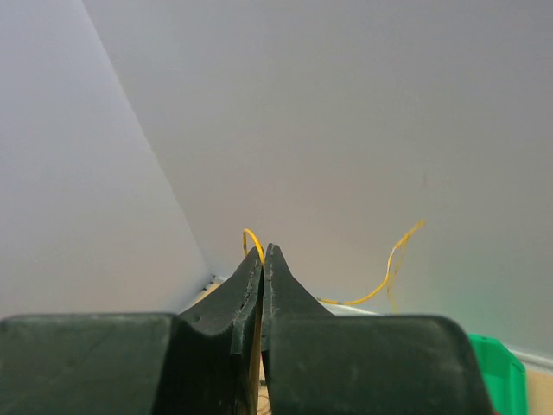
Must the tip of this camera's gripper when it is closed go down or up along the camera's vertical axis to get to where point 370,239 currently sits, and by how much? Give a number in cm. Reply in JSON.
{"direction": "down", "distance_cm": 3.6}

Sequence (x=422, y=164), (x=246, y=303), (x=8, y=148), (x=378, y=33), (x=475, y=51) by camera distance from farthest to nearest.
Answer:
1. (x=8, y=148)
2. (x=422, y=164)
3. (x=378, y=33)
4. (x=475, y=51)
5. (x=246, y=303)

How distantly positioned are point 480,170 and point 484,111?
8.3cm

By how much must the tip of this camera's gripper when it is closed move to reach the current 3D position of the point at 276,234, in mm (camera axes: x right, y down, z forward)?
(0, 37, 634)

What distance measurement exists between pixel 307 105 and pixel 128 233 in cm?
55.0

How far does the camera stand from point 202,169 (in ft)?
2.648

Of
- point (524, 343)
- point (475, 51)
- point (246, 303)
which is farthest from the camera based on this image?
point (524, 343)

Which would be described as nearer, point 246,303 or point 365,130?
point 246,303

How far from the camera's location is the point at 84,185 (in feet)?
2.464

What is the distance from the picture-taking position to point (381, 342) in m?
0.032

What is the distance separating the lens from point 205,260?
103.1cm

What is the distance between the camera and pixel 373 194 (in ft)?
1.907

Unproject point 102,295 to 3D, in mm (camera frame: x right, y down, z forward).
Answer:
(-411, 199, 792)

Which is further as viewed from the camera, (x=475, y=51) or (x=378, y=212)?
(x=378, y=212)

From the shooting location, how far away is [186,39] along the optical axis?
0.628 m

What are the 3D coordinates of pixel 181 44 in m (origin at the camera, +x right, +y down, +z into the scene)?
(-0.182, -0.313, 0.641)

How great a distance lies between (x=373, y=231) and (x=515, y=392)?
31.2 centimetres

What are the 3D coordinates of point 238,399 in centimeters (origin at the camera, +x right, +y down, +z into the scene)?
(-0.8, 3.8, 6.7)

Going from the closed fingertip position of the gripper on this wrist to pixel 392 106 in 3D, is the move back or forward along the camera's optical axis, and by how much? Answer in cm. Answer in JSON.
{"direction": "forward", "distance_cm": 33.7}

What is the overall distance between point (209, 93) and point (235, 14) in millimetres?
164

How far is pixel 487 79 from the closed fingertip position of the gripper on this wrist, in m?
0.405

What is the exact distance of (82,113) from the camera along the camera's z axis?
740mm

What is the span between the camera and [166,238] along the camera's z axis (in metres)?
0.925

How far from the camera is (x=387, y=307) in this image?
704 mm

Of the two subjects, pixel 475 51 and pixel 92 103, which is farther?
pixel 92 103

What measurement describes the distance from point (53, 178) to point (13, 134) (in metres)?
0.105

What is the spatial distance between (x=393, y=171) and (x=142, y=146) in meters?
0.621
